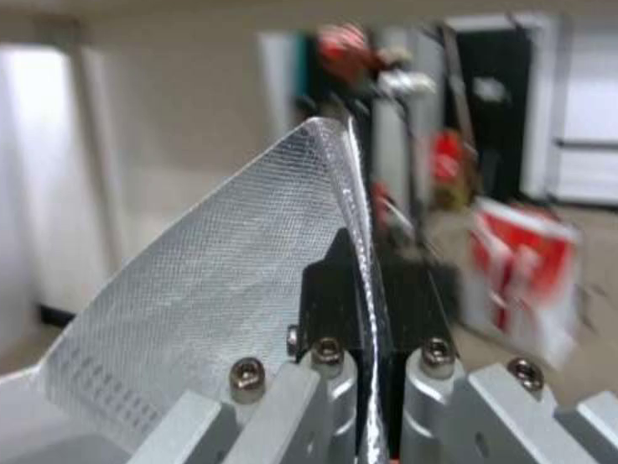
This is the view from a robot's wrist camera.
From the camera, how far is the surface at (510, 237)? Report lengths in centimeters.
115.7 centimeters.

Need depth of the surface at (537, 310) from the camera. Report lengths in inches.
43.9 inches from the camera.

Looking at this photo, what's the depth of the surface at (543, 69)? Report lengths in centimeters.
Approximately 242.0 centimeters.

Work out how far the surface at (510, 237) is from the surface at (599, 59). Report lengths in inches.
Approximately 71.5 inches.

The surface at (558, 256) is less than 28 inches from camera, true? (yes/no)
no

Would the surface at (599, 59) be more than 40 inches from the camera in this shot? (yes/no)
yes

